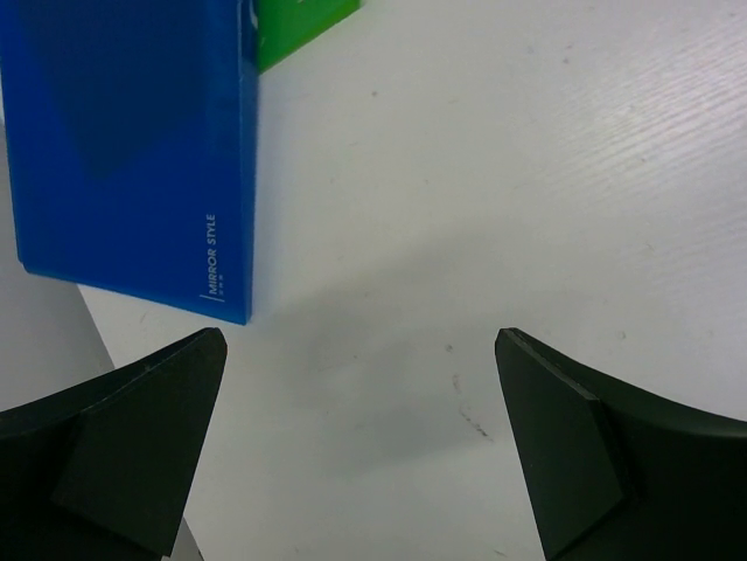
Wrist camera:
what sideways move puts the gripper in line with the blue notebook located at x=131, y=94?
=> Left by 15.7 centimetres
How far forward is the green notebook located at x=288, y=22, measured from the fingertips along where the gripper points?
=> 20.2 centimetres
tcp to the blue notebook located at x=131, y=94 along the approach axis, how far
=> 20.7 centimetres
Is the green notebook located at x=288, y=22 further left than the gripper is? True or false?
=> True
